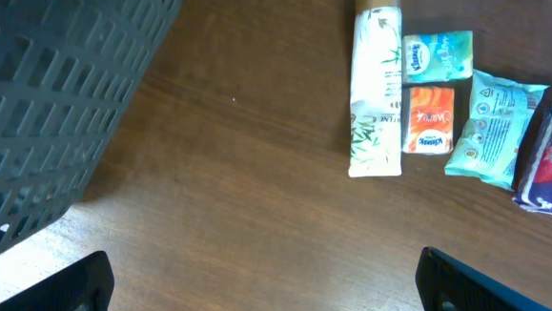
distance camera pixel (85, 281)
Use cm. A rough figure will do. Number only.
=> 8
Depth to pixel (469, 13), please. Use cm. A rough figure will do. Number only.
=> 38
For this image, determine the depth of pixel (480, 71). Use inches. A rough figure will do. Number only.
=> 15
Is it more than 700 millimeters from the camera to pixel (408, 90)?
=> no
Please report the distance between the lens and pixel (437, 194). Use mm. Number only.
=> 387
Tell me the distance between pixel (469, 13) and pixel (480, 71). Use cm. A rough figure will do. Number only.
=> 7
